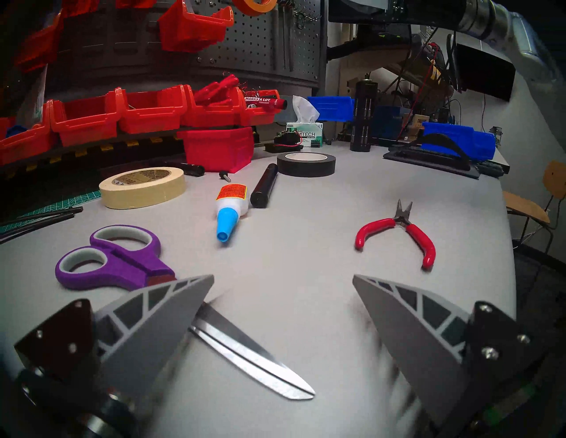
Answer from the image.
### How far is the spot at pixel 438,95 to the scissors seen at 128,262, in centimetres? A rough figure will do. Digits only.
186

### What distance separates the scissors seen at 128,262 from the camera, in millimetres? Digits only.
139

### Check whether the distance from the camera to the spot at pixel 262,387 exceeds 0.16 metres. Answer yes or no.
no

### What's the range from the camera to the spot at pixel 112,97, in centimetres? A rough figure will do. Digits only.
27

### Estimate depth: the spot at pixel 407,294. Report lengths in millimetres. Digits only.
80

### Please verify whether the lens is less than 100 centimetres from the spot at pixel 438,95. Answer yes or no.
no

